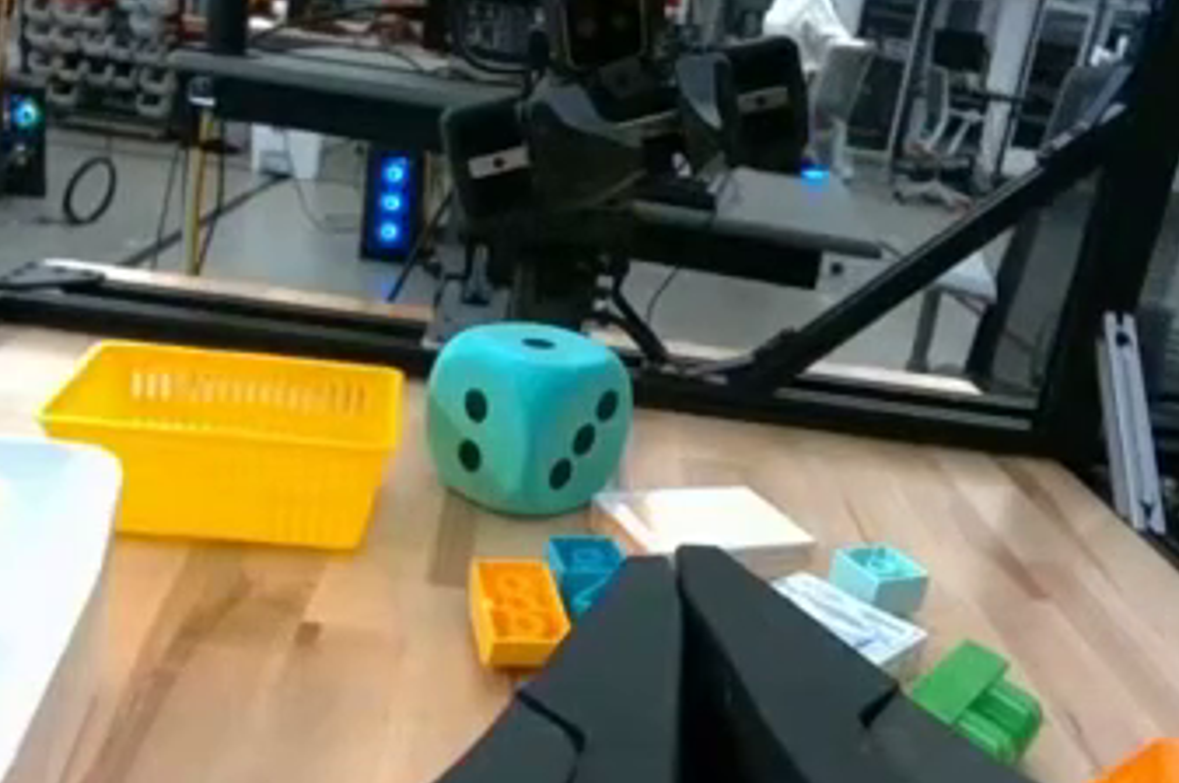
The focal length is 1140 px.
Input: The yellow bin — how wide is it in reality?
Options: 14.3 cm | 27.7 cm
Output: 14.3 cm
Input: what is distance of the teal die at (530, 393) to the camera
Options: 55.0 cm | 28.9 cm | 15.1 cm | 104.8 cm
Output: 55.0 cm
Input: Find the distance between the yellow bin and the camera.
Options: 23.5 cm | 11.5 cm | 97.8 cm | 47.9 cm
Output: 47.9 cm
